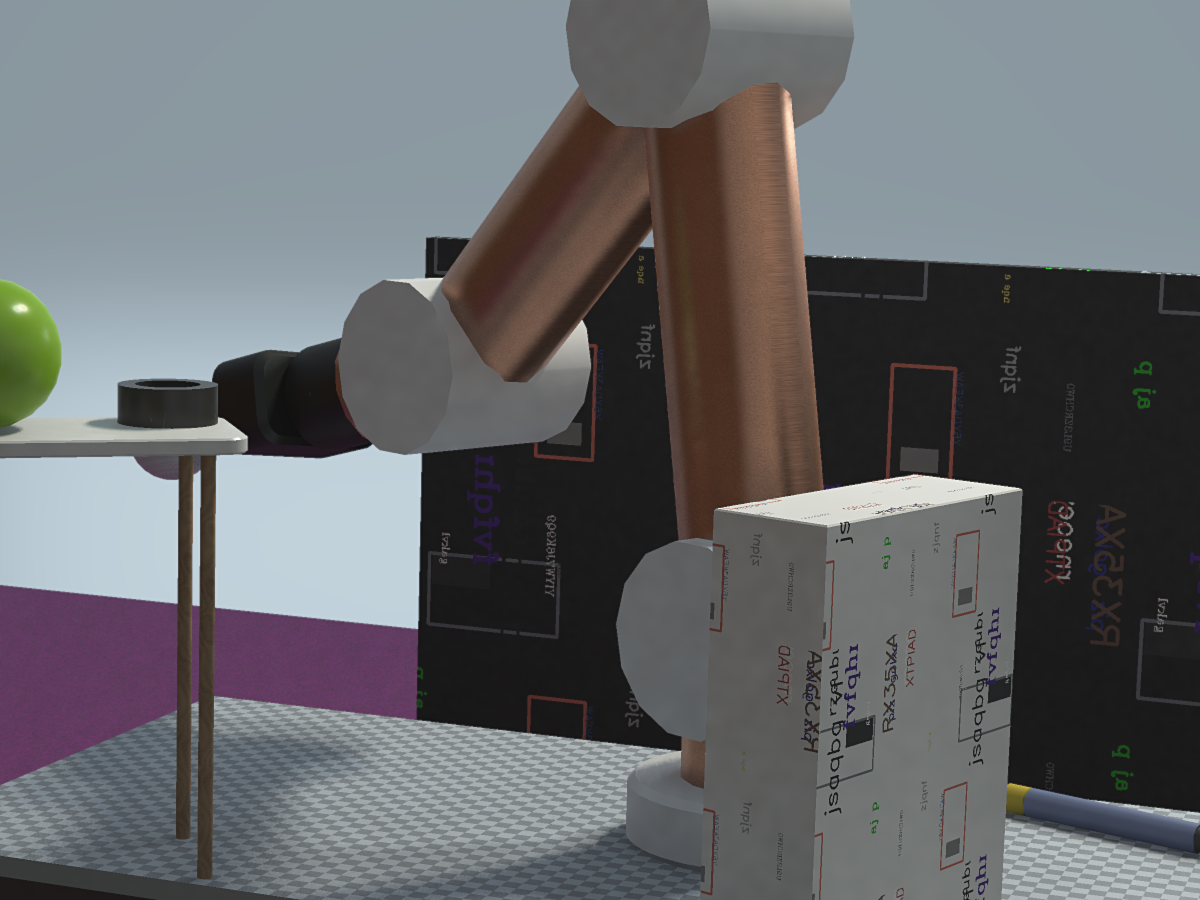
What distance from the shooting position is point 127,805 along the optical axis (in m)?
1.367

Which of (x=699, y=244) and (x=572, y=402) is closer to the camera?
(x=699, y=244)

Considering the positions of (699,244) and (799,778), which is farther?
(699,244)

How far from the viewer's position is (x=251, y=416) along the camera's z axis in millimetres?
1546

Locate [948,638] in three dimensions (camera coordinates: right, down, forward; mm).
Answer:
(156, 84, 1145)

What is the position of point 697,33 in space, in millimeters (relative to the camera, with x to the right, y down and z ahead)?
(47, -202, 1244)

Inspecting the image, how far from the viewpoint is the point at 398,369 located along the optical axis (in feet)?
4.789

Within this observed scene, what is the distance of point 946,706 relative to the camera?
1150 millimetres

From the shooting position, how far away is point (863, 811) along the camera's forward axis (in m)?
1.105

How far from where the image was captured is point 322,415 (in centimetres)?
153.7

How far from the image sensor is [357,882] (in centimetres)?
124.5

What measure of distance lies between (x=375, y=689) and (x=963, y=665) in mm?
4630

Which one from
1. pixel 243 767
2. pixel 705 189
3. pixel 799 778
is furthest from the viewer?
pixel 243 767

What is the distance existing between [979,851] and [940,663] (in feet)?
0.342

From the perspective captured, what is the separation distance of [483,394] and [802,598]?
417mm

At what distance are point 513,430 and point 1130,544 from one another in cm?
50.0

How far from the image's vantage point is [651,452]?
73.64 inches

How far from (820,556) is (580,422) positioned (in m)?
0.833

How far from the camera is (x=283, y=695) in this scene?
563.7cm

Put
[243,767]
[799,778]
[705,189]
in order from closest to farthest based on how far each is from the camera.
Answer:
[799,778], [705,189], [243,767]

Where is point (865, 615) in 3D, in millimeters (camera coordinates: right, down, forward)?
(113, 70, 1090)

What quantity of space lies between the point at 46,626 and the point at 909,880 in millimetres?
5361
